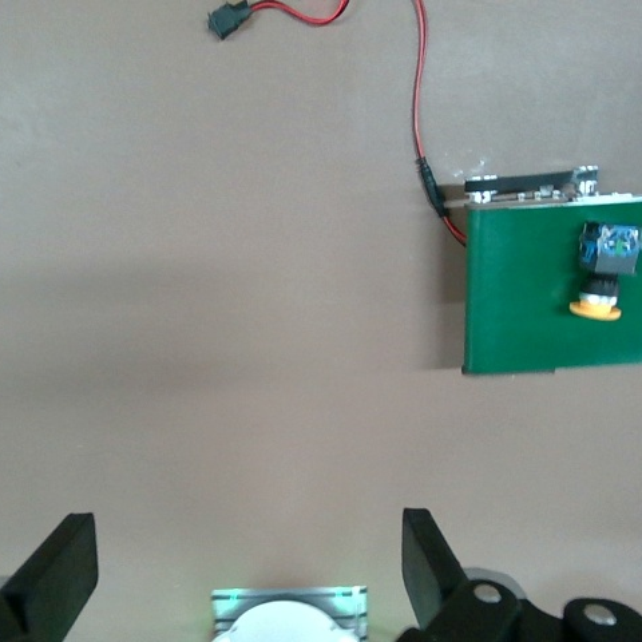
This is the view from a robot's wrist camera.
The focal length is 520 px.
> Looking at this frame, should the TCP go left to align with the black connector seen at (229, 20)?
yep
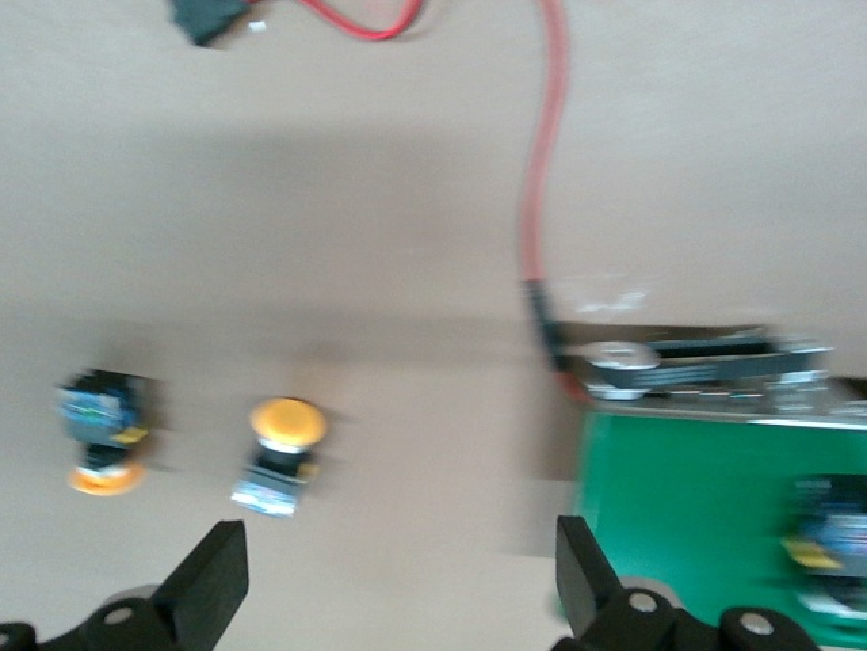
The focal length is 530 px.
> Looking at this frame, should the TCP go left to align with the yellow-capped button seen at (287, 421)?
yep
